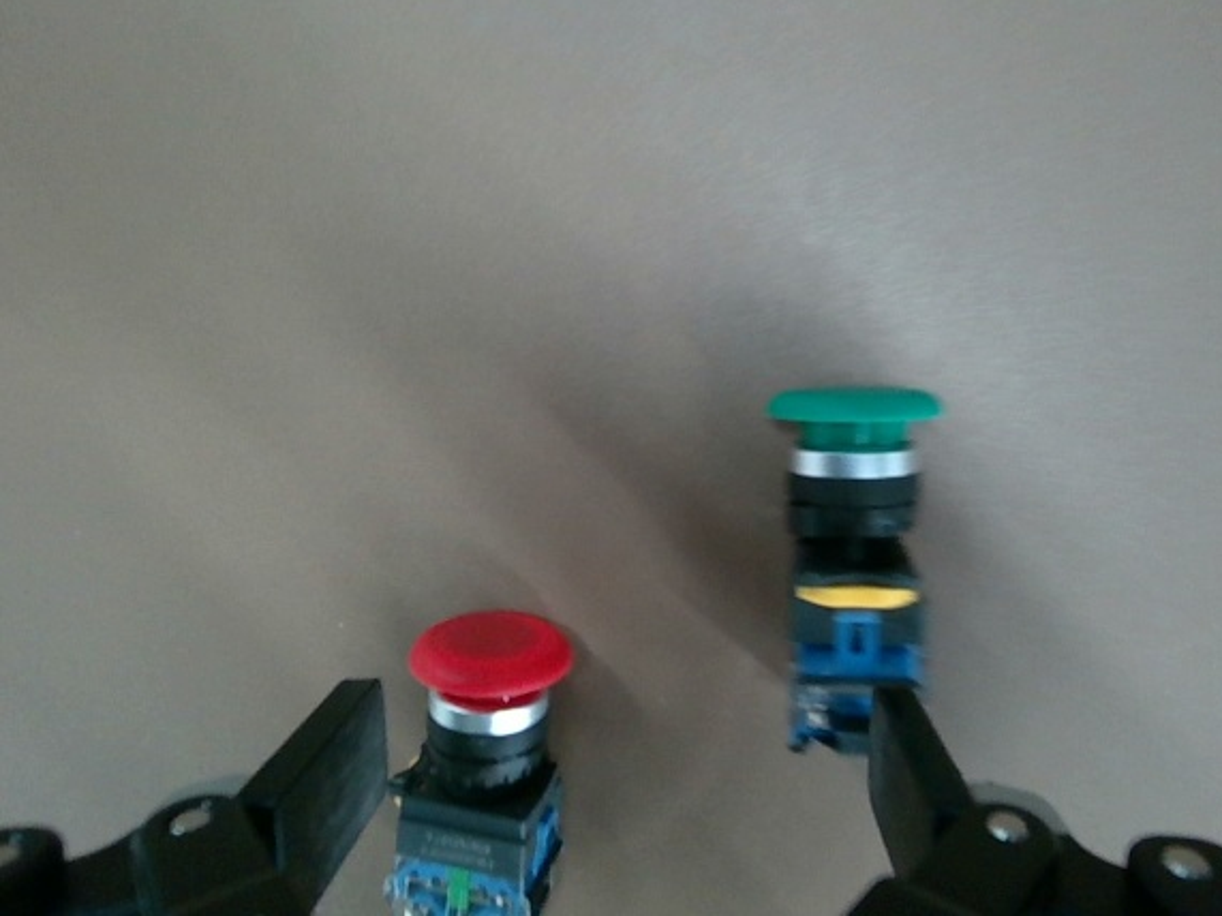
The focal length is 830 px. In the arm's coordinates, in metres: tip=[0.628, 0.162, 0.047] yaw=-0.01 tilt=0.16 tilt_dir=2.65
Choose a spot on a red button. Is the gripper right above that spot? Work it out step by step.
Red button: pixel (486, 660)
Where the gripper would land: (674, 627)
Gap right in the image ≈ -0.040 m
Gap up in the image ≈ 0.000 m
Image right, in the arm's axes = (cos(yaw), sin(yaw)) = (cos(-0.01), sin(-0.01)) = (1.000, -0.010)
Image up, in the arm's axes = (-sin(yaw), cos(yaw)) = (0.010, 1.000)
Move = gap right * image right + gap up * image up = -0.040 * (1.000, -0.010) + 0.000 * (0.010, 1.000) = (-0.040, 0.000) m
New position = tip + move = (0.628, 0.162) + (-0.040, 0.000) = (0.588, 0.162) m
Length of the move = sqrt((-0.040)^2 + 0.000^2) = 0.040 m
Lined up (within 0.02 m)? 0.040 >= 0.02, so no
